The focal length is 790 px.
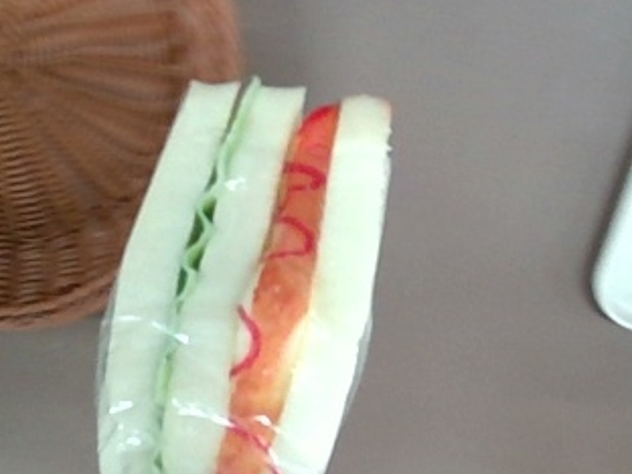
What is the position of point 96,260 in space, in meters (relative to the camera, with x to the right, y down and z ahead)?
(-0.125, 0.014, 0.443)

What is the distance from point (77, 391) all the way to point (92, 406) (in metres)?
0.014

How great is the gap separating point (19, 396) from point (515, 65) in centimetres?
37.9

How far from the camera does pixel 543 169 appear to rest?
456mm

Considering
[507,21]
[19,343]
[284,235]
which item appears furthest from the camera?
[19,343]

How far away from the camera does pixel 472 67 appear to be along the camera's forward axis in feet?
1.441

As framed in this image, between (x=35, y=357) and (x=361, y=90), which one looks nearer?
(x=361, y=90)

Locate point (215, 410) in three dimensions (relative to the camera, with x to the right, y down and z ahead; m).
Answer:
(-0.016, 0.028, 0.123)

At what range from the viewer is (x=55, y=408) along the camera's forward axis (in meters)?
0.526

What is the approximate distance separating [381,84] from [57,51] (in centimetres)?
17.8

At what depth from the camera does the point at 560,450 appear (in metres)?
0.518

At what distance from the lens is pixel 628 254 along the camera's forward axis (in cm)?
46.7

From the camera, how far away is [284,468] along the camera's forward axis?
12.1 cm

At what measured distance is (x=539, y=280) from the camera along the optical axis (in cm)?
47.9

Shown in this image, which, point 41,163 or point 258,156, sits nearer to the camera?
point 258,156

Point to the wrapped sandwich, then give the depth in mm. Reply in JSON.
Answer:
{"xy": [244, 331], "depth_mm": 130}

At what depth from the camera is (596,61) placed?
435 mm
